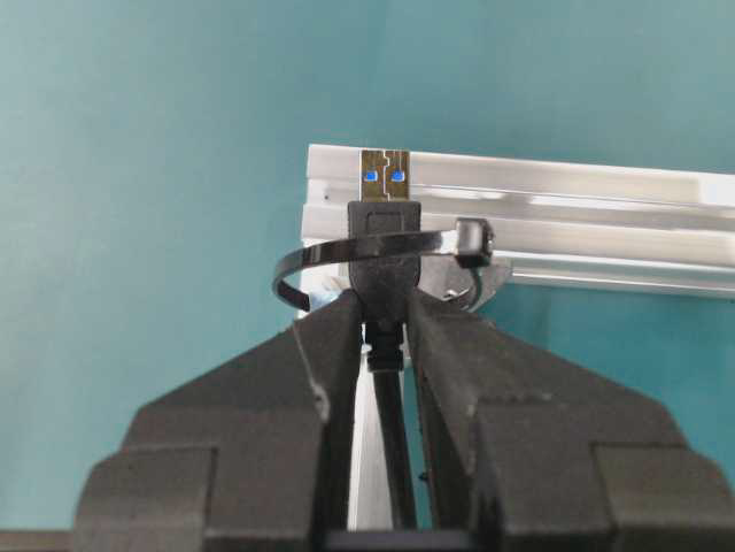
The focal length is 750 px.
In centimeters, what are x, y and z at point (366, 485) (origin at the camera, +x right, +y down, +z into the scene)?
(0.1, 4.9, 18.3)

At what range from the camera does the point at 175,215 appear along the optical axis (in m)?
0.225

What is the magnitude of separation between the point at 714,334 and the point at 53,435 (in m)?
0.194

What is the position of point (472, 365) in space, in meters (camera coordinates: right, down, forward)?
(0.014, 0.010, 0.097)

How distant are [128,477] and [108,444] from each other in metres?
0.151

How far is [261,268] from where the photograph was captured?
8.74 inches

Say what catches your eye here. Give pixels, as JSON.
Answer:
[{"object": "wire", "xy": [386, 251]}]

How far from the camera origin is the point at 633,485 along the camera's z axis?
6.9 centimetres

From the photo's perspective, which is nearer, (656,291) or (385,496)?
(385,496)

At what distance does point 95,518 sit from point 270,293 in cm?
15.7

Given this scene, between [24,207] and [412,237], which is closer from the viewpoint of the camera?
[412,237]

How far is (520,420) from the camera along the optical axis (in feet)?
0.255

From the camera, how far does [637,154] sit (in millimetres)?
234

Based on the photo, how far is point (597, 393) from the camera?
8.5 cm

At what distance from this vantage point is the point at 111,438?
8.24 inches

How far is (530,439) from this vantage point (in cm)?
7.5

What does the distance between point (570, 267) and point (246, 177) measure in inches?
3.91
